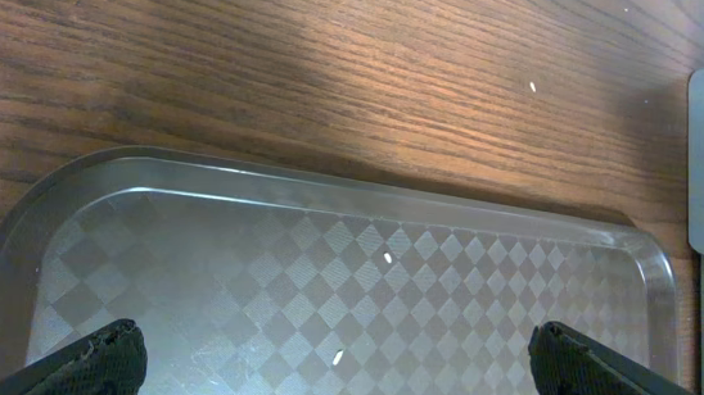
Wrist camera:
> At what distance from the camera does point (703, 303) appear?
About 34.9 centimeters
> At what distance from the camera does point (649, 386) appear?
About 6.7 centimeters
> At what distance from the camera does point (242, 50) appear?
About 19.4 centimeters
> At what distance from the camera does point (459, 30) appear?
About 26.1 centimeters
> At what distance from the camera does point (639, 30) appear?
About 35.9 centimeters
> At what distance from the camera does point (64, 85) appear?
About 15.9 centimeters
